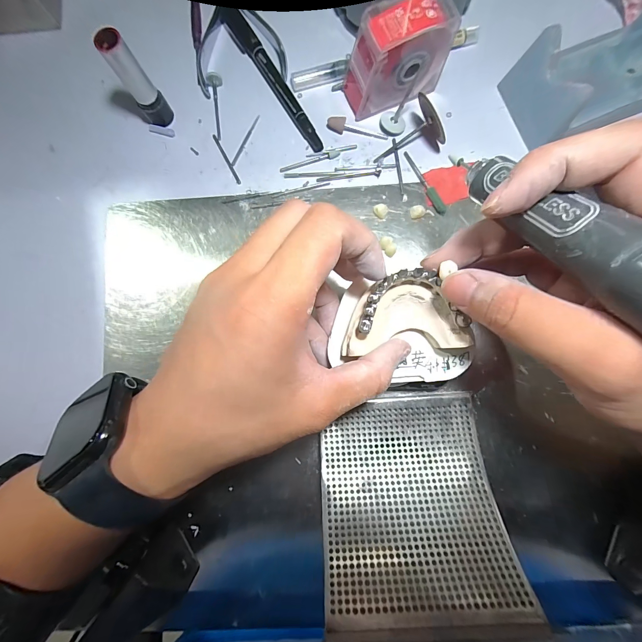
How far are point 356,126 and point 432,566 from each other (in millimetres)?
281

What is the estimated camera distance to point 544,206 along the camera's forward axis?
11.5cm

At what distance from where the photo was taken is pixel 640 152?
0.098m

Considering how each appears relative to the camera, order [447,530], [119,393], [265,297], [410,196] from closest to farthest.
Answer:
[265,297]
[119,393]
[447,530]
[410,196]

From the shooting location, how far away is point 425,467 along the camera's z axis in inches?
7.40

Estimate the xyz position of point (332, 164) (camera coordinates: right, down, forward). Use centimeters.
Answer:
(0.9, -11.6, 22.8)

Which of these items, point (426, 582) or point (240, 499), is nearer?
point (426, 582)

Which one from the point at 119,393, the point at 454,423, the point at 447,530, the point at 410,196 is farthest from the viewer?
the point at 410,196

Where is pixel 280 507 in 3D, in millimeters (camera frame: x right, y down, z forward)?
(-27, 125, 207)

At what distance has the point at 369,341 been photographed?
0.165 m

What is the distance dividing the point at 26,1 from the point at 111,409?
1.029ft

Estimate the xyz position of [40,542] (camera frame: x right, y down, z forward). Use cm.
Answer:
(-12.8, 10.1, 14.1)

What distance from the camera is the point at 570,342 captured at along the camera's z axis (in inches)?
4.27

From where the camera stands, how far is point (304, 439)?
8.10 inches

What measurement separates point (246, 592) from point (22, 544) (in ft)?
0.426

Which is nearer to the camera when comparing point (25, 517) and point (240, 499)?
point (25, 517)

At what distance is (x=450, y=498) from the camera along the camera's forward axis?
17.8 cm

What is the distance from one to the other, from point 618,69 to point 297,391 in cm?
32.0

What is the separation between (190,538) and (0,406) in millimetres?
224

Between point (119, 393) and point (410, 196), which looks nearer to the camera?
point (119, 393)

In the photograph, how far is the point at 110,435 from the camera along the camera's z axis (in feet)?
0.402

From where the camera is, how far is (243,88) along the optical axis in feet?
0.769

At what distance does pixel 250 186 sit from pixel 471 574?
269mm
